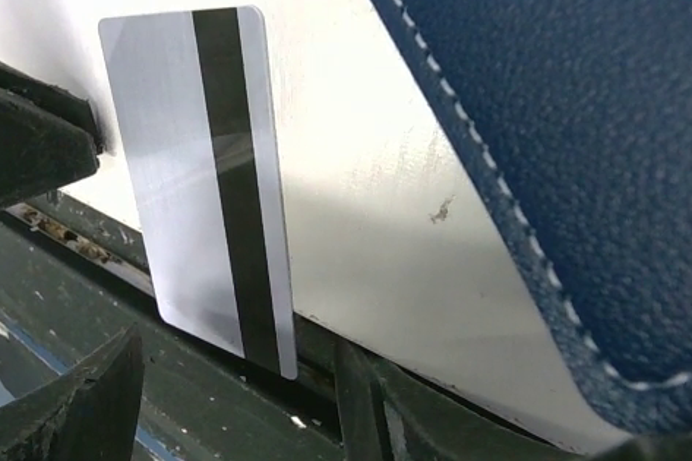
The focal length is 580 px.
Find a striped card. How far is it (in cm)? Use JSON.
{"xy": [187, 70], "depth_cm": 12.3}
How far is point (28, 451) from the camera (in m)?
0.077
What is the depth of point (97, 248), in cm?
21.6
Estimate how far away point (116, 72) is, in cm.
14.1
